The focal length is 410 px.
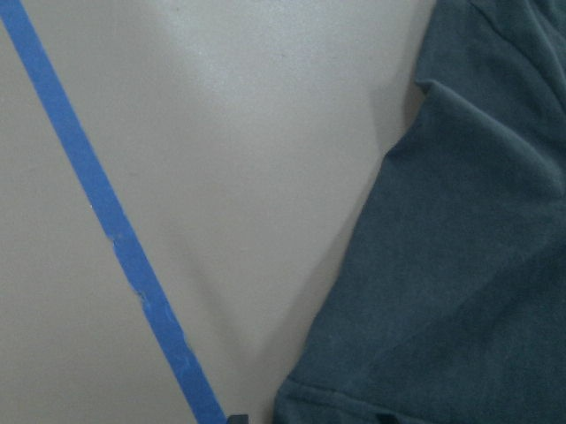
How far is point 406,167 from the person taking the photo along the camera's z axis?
0.629 ft

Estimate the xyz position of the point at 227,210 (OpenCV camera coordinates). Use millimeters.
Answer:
(-23, -2, 173)

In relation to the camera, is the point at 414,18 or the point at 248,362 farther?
the point at 414,18

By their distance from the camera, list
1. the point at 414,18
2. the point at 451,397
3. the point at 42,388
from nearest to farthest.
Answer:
1. the point at 42,388
2. the point at 451,397
3. the point at 414,18

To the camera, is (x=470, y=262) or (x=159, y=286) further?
(x=470, y=262)

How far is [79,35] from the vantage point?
17.3 centimetres

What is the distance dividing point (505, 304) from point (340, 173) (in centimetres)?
9.7

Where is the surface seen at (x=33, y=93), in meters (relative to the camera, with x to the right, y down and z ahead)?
(-0.101, -0.049, 0.166)

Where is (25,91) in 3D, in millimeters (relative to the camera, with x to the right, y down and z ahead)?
(-104, -50, 166)

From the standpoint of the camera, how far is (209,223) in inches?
6.73

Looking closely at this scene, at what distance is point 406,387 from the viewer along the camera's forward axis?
174 millimetres

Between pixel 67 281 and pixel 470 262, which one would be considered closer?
pixel 67 281

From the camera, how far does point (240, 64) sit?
0.18 meters

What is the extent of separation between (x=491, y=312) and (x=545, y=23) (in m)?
0.16

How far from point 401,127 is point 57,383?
0.18 metres

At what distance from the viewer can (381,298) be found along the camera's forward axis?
178 millimetres

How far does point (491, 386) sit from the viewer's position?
0.594ft

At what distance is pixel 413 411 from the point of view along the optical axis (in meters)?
0.17

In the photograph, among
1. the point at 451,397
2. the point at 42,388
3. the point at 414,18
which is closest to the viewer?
the point at 42,388

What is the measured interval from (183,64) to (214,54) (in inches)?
0.57

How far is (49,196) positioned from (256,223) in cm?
8.2

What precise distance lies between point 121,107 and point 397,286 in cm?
14.1

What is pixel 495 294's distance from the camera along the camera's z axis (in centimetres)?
18.8
